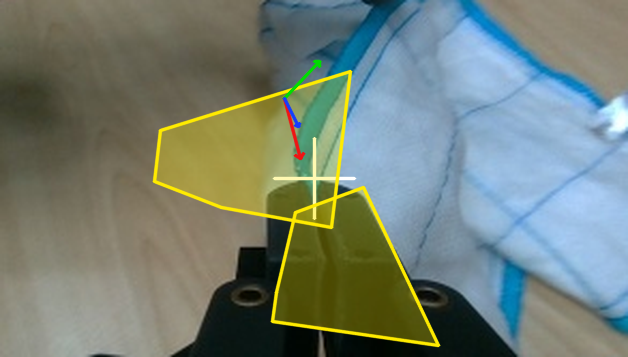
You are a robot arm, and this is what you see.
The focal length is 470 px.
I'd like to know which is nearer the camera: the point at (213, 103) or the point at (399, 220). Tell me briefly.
That's the point at (399, 220).

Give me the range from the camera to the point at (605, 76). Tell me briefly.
239 mm or so.

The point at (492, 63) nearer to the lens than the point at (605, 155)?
no

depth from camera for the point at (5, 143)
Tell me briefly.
Roughly 212 mm.

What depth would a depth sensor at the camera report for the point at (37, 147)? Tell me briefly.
That's 210 mm.

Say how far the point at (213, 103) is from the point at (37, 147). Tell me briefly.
Roughly 87 mm.

